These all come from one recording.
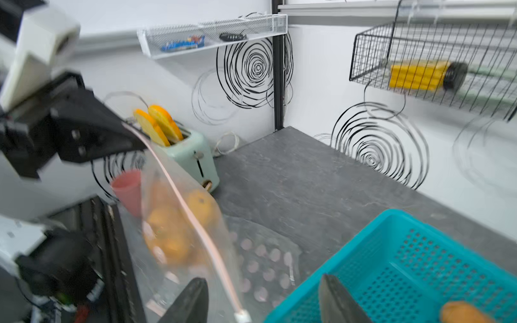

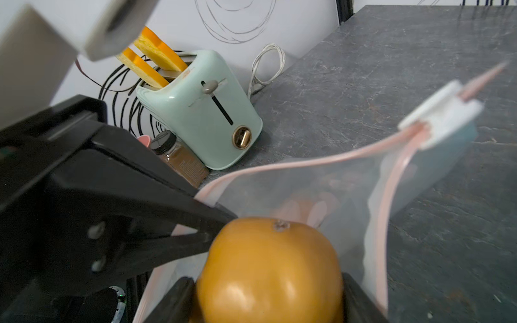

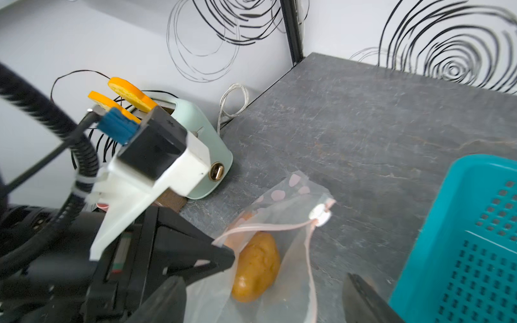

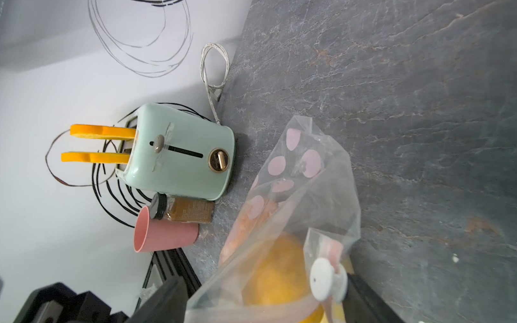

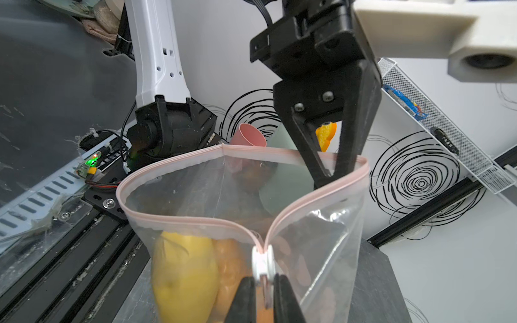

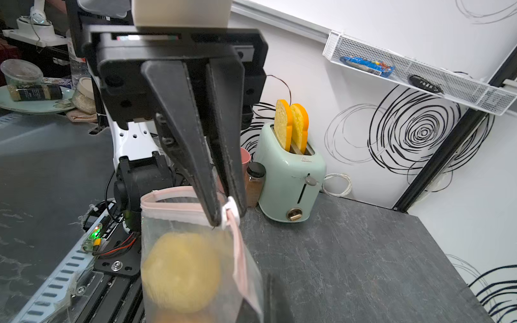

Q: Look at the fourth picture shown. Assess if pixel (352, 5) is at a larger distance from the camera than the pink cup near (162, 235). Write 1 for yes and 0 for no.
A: 0
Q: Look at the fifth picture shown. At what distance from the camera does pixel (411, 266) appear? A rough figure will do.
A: 68 cm
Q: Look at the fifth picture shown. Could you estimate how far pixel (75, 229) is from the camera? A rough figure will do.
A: 28 cm
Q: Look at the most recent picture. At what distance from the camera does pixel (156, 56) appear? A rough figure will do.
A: 11 cm
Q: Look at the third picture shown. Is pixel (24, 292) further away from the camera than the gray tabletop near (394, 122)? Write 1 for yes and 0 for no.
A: 0
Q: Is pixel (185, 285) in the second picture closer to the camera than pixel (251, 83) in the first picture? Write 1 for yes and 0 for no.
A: 1
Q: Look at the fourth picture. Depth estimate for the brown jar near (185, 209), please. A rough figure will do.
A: 39 cm
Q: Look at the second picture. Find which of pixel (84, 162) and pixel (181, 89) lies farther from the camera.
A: Pixel (181, 89)
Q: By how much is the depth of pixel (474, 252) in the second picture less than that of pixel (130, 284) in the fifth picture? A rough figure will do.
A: 9 cm
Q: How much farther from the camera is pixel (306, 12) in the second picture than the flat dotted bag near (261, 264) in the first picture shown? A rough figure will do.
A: 11 cm
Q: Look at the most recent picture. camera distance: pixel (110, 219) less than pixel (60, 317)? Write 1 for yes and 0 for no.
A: 0
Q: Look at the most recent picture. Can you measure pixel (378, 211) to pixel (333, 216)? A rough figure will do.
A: 19 cm
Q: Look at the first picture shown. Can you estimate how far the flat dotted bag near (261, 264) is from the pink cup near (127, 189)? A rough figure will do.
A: 36 cm
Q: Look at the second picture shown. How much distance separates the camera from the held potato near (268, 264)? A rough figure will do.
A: 7 cm
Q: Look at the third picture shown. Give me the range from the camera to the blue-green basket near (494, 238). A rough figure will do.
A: 26 cm
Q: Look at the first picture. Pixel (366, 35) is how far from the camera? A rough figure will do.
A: 54 cm
